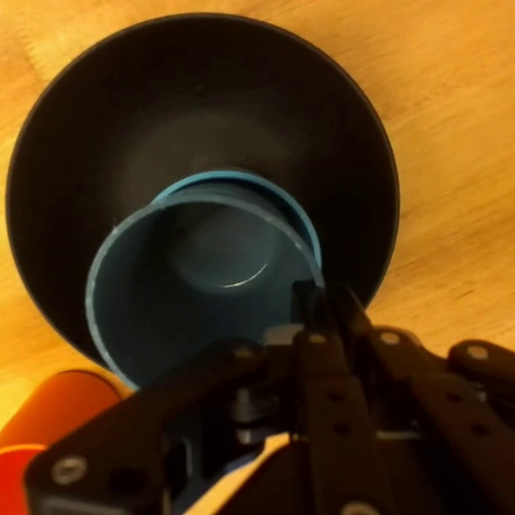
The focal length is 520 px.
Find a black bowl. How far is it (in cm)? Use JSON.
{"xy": [202, 91], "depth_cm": 26.5}
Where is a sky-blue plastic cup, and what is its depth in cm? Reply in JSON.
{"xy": [202, 260], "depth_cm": 24.4}
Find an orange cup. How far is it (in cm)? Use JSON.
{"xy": [74, 395], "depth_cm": 29.6}
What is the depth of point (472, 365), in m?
0.116
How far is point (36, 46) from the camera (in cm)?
26.2
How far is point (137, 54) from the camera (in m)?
0.219
